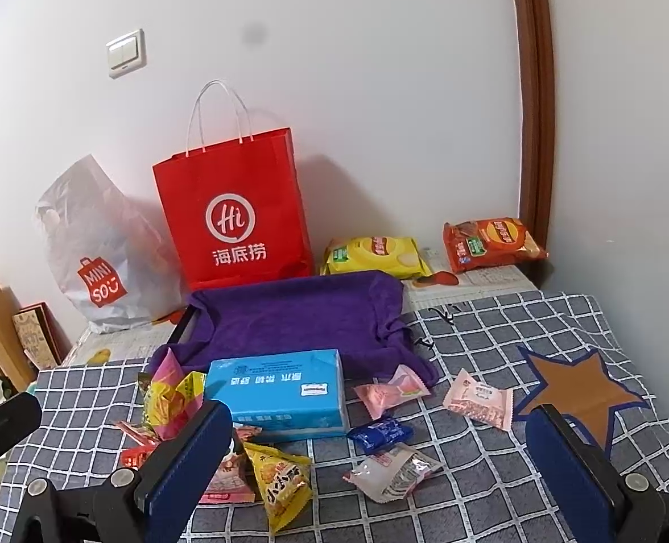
depth check: point x=161, y=526 vs the blue candy, which is farther
The blue candy
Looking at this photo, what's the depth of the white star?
There isn't a white star in this view.
